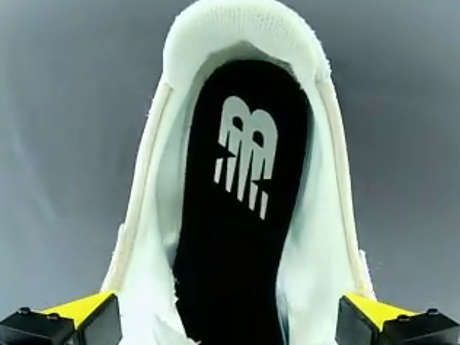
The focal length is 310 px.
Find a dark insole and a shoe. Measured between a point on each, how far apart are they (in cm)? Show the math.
Dark insole: at (251, 124), depth ≈ 15.1 cm
Shoe: at (267, 229), depth ≈ 15.9 cm
Difference in the image plane ≈ 5.4 cm
Depth difference = 15.9 − 15.1 = 0.8 cm
Total distance = √(difference in the image plane² + depth difference²) = √(5.4² + 0.8²) = 5.5 cm
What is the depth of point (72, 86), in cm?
19.8
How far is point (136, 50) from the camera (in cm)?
19.0
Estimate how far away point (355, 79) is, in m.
0.18
